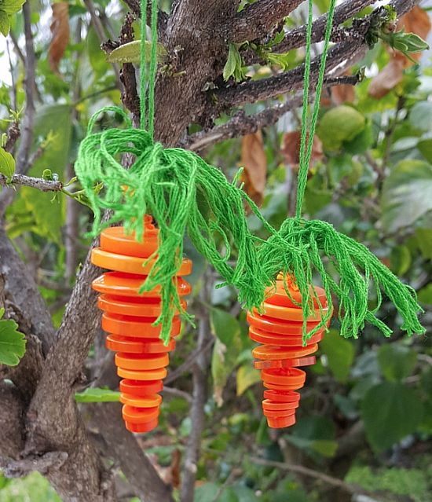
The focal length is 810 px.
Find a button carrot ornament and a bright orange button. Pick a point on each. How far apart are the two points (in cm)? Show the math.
Button carrot ornament: pixel (135, 320), depth ~ 23.4 cm
Bright orange button: pixel (131, 263), depth ~ 22.6 cm
Difference across the image ~ 1.6 cm
Depth difference = 23.4 - 22.6 = 0.8 cm
Straight-line distance = sqrt(difference across the image**2 + depth difference**2) = sqrt(1.6**2 + 0.8**2) = 1.8 cm
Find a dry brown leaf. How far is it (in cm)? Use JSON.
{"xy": [254, 166], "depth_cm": 41.7}
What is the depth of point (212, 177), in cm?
23.4
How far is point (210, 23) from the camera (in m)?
0.271
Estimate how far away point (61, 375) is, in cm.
30.0
